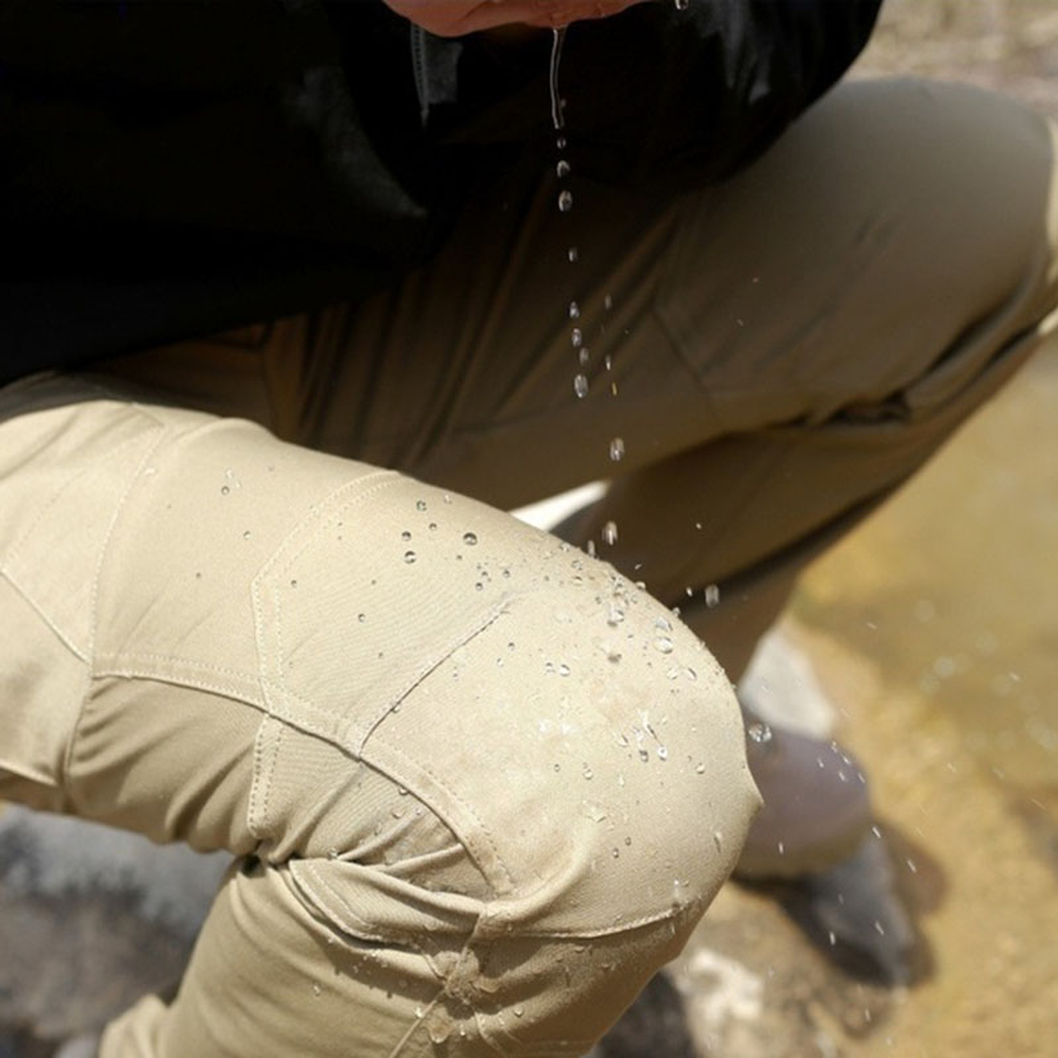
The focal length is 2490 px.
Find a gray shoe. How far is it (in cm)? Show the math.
Location: (802, 804)
Edges: (795, 732), (806, 873)
Apparent size = √((806 - 795)² + (873 - 732)²) = 141 px
Real size ≈ 9.5 cm
Depth = focal length · real size / apparent size = 2490 · 9.5 / 141 = 167.8 cm
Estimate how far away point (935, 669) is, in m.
2.17
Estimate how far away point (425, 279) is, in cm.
136.1
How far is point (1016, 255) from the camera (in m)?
1.43
